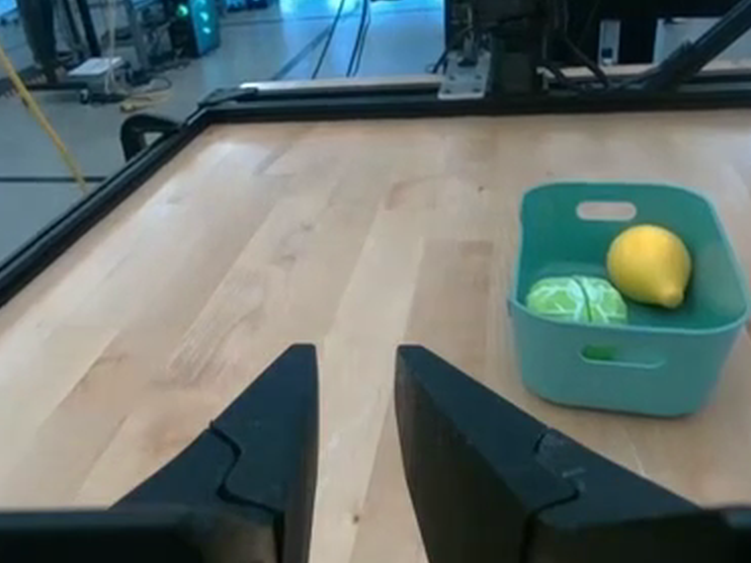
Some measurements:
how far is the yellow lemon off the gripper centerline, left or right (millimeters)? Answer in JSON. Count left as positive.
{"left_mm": -186}
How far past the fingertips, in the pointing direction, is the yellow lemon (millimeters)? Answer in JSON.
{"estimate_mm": 252}
